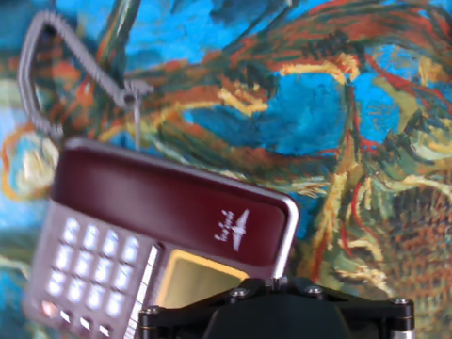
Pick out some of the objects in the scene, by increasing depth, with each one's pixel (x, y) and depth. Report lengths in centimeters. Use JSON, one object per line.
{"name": "red plastic object", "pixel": [162, 201], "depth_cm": 34.9}
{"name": "maroon desk telephone", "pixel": [124, 232], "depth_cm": 35.4}
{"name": "gray coiled cord", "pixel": [127, 98], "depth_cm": 38.6}

